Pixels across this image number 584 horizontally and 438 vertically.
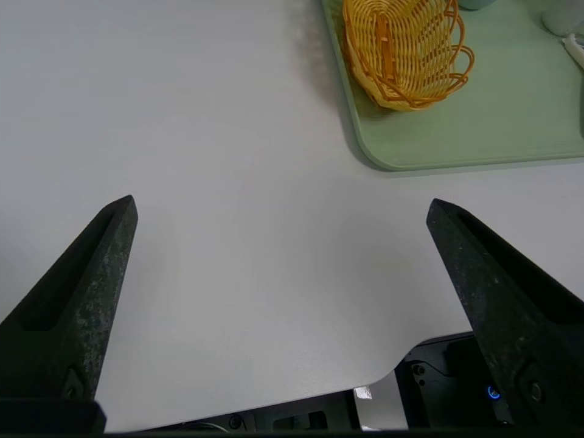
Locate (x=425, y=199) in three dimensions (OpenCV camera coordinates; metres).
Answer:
(0.118, -0.018, 0.362)

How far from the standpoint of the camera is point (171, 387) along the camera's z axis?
0.857 feet

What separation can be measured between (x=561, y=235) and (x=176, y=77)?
0.379 m

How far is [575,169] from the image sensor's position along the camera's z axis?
416 mm

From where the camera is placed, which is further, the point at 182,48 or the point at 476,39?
the point at 476,39

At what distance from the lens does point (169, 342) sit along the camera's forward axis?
0.885 ft

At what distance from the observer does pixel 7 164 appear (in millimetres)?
278

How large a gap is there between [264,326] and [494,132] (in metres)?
0.297

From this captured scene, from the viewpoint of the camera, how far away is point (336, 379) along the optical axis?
0.292 metres

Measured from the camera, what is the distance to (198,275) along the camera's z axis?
289 millimetres

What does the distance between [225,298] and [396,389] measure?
15.5 cm

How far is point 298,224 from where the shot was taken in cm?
32.3

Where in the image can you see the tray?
(473, 121)

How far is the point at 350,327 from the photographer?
307 mm

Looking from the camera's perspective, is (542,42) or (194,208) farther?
(542,42)

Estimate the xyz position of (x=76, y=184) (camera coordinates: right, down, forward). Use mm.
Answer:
(-166, -27, 287)

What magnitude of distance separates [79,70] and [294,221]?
22.3 cm

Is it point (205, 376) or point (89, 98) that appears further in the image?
point (89, 98)
